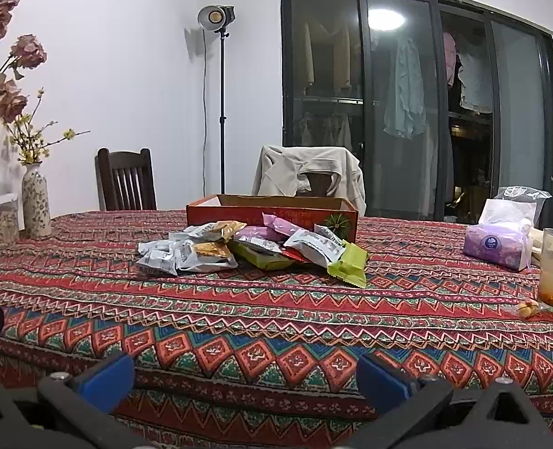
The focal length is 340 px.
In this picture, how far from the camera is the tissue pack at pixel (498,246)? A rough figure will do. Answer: 555 millimeters
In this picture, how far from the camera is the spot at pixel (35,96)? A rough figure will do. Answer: 794 millimeters
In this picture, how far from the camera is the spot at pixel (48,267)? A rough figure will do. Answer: 476 millimeters
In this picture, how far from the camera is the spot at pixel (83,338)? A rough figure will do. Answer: 276 millimeters
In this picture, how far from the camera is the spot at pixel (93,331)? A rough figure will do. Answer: 290 millimeters
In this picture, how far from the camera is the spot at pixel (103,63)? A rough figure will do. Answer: 1130 millimeters
